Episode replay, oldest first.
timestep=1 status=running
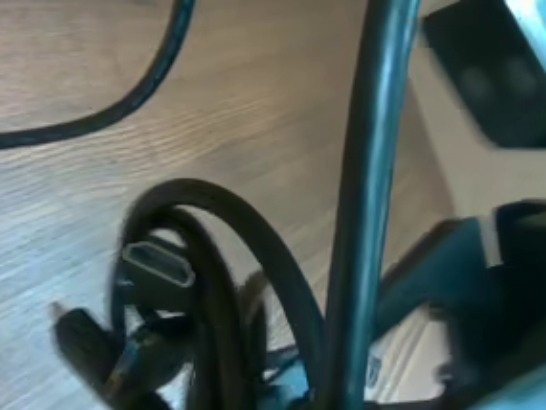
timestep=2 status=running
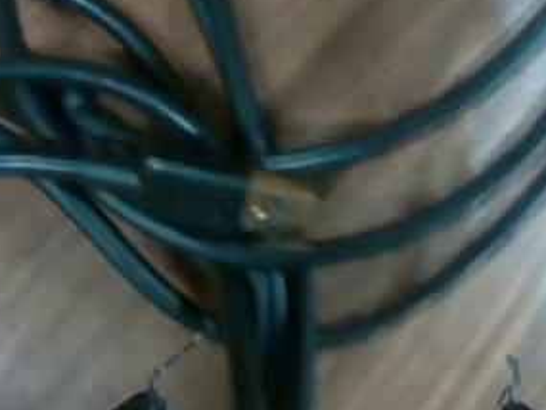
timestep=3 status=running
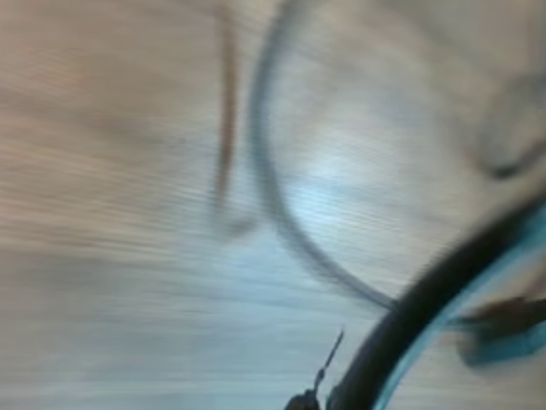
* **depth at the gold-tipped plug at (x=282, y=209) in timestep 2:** 115 mm
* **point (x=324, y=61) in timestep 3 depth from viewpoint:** 313 mm
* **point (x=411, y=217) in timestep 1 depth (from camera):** 666 mm
